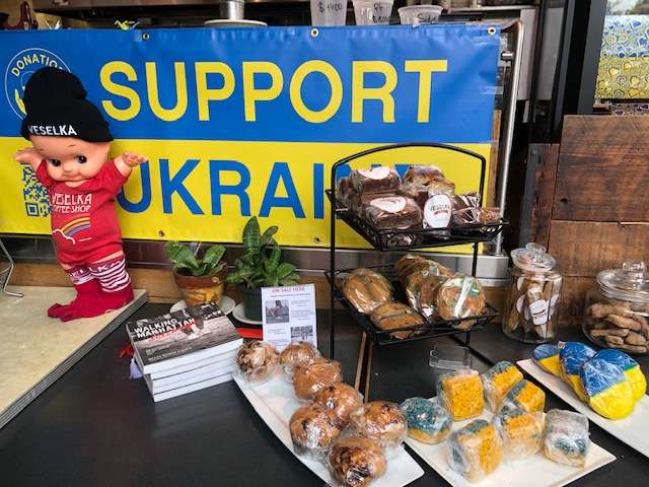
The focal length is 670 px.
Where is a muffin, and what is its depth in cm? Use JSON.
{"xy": [312, 429], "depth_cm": 99.2}
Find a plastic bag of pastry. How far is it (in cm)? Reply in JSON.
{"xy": [475, 450], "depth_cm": 94.7}
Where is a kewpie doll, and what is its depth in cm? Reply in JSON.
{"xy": [78, 190], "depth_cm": 134.5}
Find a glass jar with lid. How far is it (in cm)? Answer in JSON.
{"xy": [532, 296], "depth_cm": 129.0}
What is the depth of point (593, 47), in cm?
128.3
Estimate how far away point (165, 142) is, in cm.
143.8
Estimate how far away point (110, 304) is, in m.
1.422
